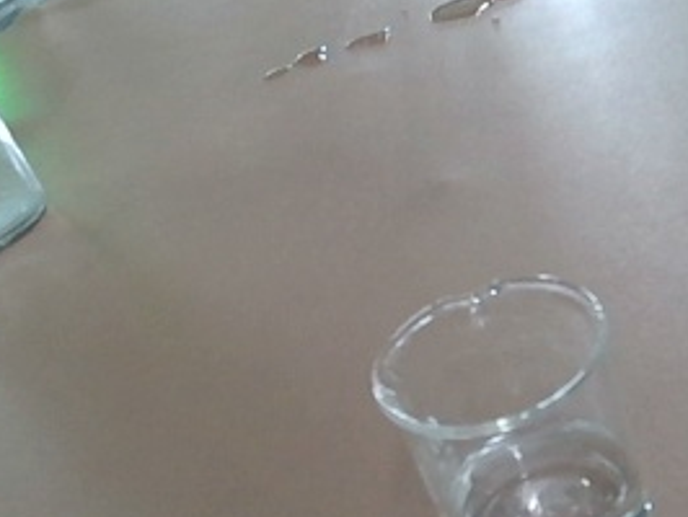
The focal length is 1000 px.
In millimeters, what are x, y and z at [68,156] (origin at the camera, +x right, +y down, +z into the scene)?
(-156, -58, 601)

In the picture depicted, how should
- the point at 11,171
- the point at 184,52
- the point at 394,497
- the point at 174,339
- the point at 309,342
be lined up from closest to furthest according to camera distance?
the point at 394,497 < the point at 309,342 < the point at 174,339 < the point at 11,171 < the point at 184,52

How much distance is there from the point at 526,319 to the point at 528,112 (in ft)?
0.704

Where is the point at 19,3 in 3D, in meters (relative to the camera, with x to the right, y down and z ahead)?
(-0.328, -0.260, 1.084)

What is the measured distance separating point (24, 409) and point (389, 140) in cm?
19.2

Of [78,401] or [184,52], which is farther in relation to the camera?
[184,52]

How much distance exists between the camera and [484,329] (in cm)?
23.2

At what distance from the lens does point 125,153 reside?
0.567 m

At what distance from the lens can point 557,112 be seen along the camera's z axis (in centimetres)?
42.1

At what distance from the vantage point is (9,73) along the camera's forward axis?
82.8cm

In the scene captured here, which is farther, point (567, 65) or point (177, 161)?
point (177, 161)

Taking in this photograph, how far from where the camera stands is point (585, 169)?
14.60 inches

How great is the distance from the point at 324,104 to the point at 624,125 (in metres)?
0.185

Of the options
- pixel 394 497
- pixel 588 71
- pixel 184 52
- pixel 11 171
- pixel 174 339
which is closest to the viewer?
pixel 394 497

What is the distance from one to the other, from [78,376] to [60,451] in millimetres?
44

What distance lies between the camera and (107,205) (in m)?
0.511

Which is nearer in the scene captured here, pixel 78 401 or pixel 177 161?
pixel 78 401

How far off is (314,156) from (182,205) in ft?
0.214

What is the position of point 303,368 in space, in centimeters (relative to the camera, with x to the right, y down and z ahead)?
(-1.2, 3.6, 32.6)

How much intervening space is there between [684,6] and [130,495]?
343 millimetres

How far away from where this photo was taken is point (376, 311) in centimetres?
33.9

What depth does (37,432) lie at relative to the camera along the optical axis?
13.84 inches

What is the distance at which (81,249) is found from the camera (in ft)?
1.555
